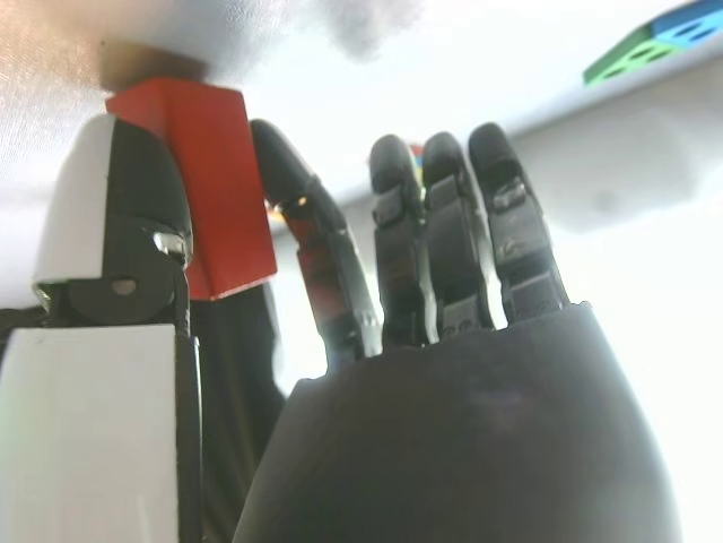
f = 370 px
How far does point [365, 118] lie from the point of view of this shot, in inches? Just the number.
7.5
Is distance camera to point [443, 72] smaller than 3 inches?
no
Please tell me the depth of point [251, 32] as seen from the camera. In inches, please. Just the number.
3.9
How much distance lies between point [649, 187] and point [364, 136], point to point, in inches? Just the number.
10.0
How far away from the viewer does point [325, 76] sit, in inches? Just the number.
5.4
What distance is point [364, 136] from the camera at, in inches? Just the number.
8.7
Estimate the camera's range to point [543, 19]. In inches, please. Just the number.
5.6
For this image, determine the depth of point [649, 187]. In inches, please. Just the number.
12.4
